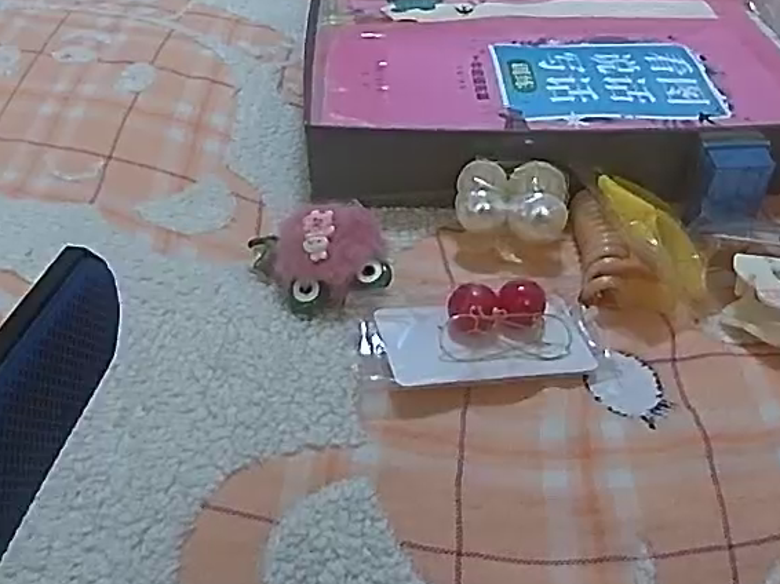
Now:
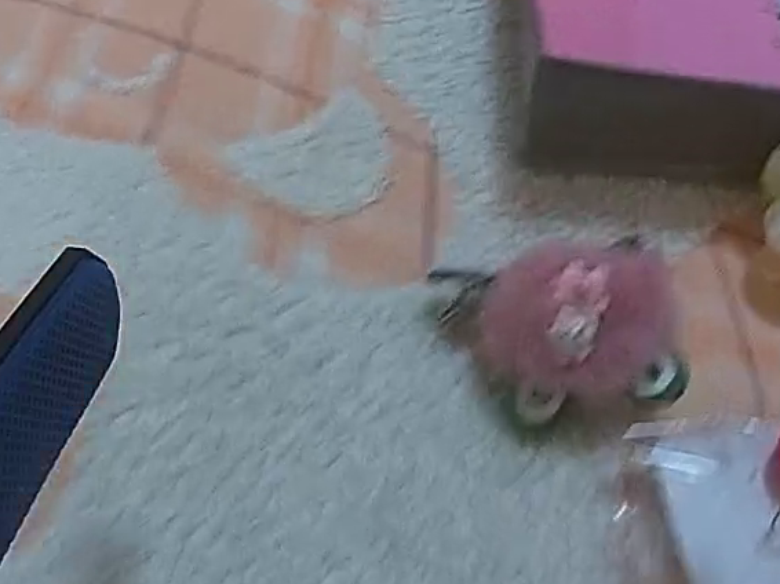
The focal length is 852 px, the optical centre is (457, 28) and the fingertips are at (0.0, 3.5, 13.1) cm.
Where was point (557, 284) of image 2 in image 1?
[305, 221]
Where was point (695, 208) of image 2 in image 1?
[426, 218]
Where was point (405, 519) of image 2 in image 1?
[234, 358]
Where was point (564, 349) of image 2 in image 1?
[310, 253]
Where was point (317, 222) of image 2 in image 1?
[191, 236]
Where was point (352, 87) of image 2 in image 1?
[212, 174]
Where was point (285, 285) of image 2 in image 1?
[172, 261]
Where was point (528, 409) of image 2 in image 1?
[300, 296]
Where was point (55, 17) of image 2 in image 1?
[30, 147]
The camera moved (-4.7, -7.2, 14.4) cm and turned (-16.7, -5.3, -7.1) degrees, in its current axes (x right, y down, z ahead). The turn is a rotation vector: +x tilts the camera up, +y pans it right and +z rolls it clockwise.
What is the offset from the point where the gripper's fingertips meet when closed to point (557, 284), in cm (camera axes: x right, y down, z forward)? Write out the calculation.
Match in image 1: (305, 221)
Lens distortion: small
With the camera's turn undone = (305, 221) rotated by (16.7, 5.3, 7.1) degrees = (381, -46)
Disparity in y = -46 - 284 = -330 px
Pixels from centre = -46 - 28 = -74 px
Depth = (focal length * move down - pixels from centre * move ahead) / disparity = (852 * (-7.2) - (-74) * 14.4) / (-330) = (-6134.4 - (-1065.6)) / (-330) = -5068.8 / (-330) = 15.4 cm
Right of the camera ≈ 1.9 cm
Down from the camera ≈ 4.8 cm
From the fingertips = (right, down, depth) - fingertips = (1.9, 4.8, 15.4) - (0.0, 3.5, 13.1) = (1.9, 1.3, 2.3) cm
Would the fingertips close on that exact spot? no
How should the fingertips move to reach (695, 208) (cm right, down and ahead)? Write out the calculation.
Match in image 1: (426, 218)
Lens distortion: small
With the camera's turn undone = (426, 218) rotated by (16.7, 5.3, 7.1) degrees = (498, -33)
Disparity in y = -33 - 208 = -241 px
Pixels from centre = -33 - 28 = -61 px
Depth = (focal length * move down - pixels from centre * move ahead) / disparity = (852 * (-7.2) - (-61) * 14.4) / (-241) = (-6134.4 - (-878.4)) / (-241) = -5256 / (-241) = 21.8 cm
Right of the camera ≈ 6.4 cm
Down from the camera ≈ 4.8 cm
From the fingertips = (right, down, depth) - fingertips = (6.4, 4.8, 21.8) - (0.0, 3.5, 13.1) = (6.4, 1.3, 8.7) cm
Would the fingertips close on that exact spot? no
